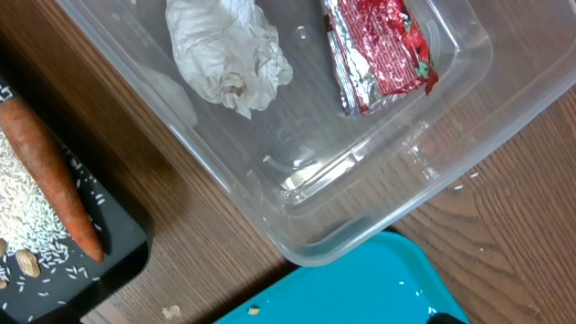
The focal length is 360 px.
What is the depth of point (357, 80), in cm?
22.8
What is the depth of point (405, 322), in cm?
30.6
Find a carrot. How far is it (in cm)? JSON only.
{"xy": [33, 144], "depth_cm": 23.4}
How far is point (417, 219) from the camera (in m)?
0.29
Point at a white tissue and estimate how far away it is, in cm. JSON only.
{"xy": [234, 66], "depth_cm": 20.9}
